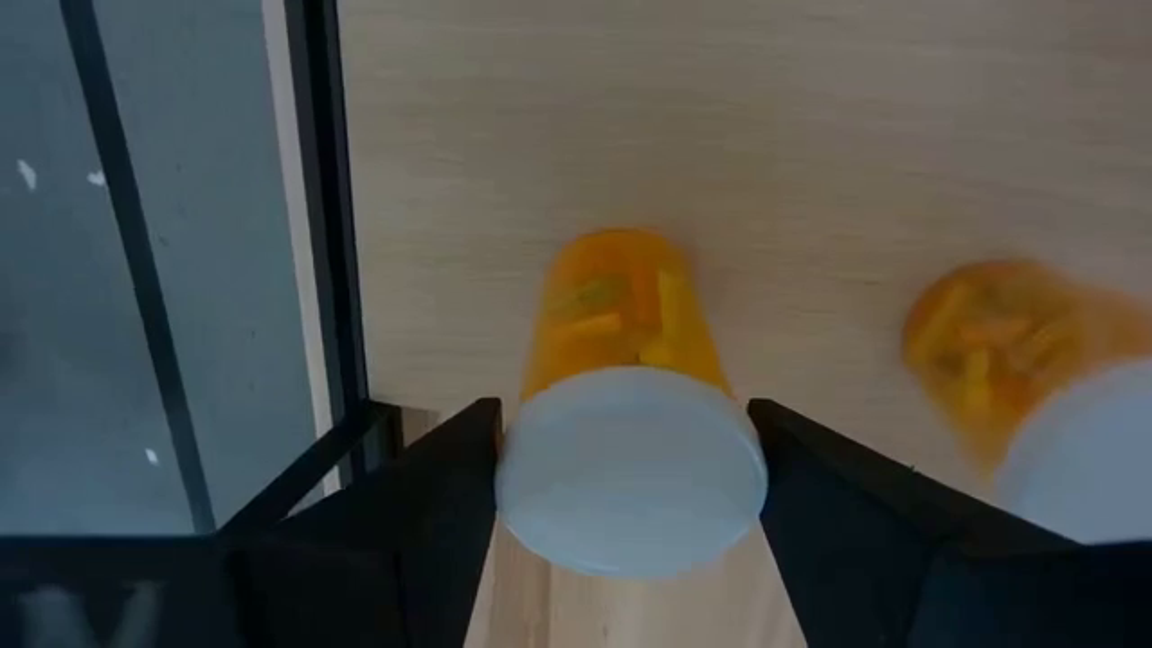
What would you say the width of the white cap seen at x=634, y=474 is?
4.2 centimetres

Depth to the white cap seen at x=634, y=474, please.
9.1 centimetres

